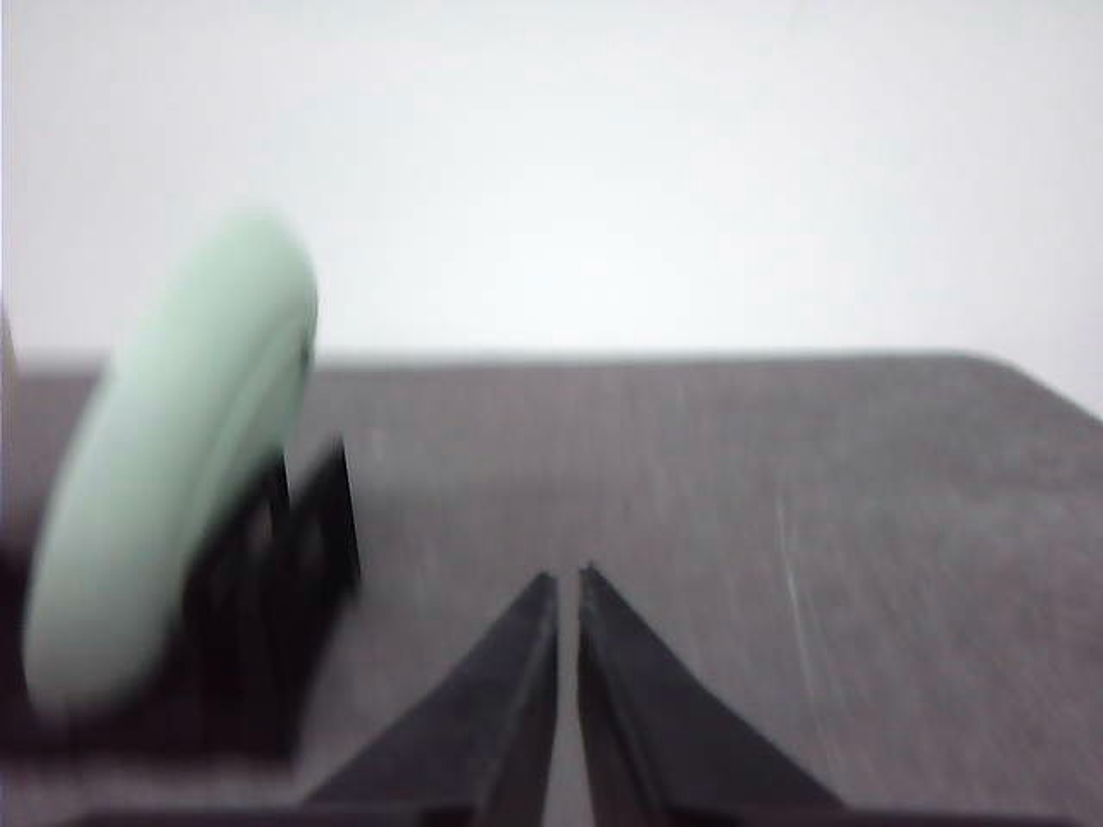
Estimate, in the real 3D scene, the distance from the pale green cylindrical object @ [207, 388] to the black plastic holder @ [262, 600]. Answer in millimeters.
81 mm.
